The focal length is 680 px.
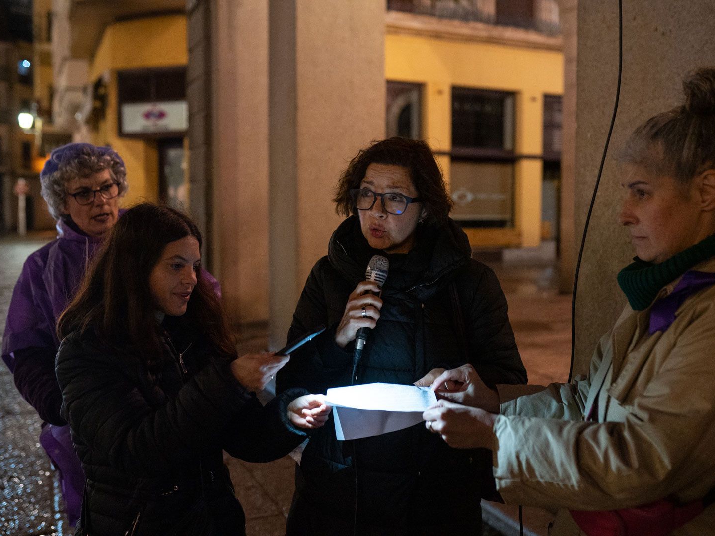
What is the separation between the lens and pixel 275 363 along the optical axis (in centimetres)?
204

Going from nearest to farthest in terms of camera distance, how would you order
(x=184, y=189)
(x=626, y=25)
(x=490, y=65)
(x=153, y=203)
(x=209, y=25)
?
(x=153, y=203) → (x=626, y=25) → (x=209, y=25) → (x=184, y=189) → (x=490, y=65)

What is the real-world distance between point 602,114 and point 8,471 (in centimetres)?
427

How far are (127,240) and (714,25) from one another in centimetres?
226

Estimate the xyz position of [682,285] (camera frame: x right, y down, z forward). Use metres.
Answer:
(0.73, 0.04, 1.50)

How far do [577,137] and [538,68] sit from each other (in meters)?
17.2

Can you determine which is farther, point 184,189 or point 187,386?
point 184,189

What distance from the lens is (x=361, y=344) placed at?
7.15 feet

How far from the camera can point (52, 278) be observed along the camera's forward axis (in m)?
2.95

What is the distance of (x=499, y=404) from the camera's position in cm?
214

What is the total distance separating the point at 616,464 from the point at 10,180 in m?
60.5

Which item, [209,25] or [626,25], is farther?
[209,25]

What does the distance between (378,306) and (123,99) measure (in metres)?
15.9

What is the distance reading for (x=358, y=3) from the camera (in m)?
6.37

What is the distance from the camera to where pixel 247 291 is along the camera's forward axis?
29.5ft

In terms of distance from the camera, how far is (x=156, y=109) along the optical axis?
15828 millimetres

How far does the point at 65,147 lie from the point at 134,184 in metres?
13.0

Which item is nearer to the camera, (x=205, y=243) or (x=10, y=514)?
(x=10, y=514)

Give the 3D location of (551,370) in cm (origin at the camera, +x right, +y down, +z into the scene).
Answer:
(185, 99, 643)

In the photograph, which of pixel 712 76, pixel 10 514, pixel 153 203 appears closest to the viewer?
pixel 712 76

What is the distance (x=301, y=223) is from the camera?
6.30 m

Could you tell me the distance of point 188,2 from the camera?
31.9ft

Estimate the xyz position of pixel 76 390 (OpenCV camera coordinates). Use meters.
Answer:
(-0.84, 0.37, 2.05)
